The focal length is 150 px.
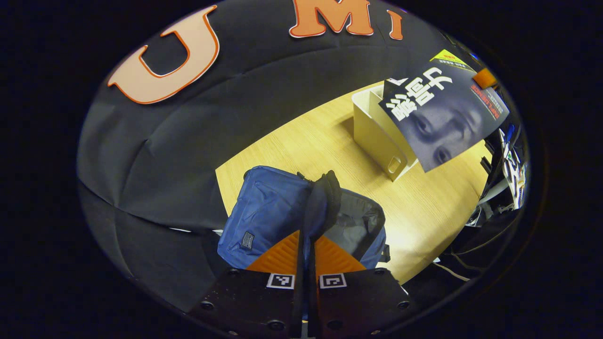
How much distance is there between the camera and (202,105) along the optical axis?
1.102ft

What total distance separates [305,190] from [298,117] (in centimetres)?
41.4

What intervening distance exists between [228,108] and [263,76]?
6.22 inches

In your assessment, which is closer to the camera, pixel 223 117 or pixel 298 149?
pixel 223 117

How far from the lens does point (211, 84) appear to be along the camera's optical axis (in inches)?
11.46

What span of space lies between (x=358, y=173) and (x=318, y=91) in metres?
0.390

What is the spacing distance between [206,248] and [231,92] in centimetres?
68.3

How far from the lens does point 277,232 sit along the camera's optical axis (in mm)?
342

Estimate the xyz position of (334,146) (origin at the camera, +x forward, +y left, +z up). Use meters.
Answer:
(0.526, -0.122, 0.104)

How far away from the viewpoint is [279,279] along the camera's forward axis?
0.061 m

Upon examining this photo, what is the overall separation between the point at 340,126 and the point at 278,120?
252 mm

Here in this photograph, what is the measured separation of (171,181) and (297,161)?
51.9cm

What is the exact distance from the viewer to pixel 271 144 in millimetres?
593

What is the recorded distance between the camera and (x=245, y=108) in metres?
0.433

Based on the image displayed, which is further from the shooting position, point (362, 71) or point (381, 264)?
point (362, 71)

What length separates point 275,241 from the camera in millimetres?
334

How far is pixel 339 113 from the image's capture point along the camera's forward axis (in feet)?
1.935

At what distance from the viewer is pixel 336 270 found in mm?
73

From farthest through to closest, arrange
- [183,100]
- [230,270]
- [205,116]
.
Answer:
[205,116] → [183,100] → [230,270]

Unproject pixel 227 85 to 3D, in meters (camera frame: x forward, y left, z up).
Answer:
(0.324, 0.208, 0.277)

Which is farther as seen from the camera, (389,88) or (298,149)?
(298,149)

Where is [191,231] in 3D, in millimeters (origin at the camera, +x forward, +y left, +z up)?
(493, 492, -307)

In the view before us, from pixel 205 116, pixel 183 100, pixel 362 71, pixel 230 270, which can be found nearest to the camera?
pixel 230 270
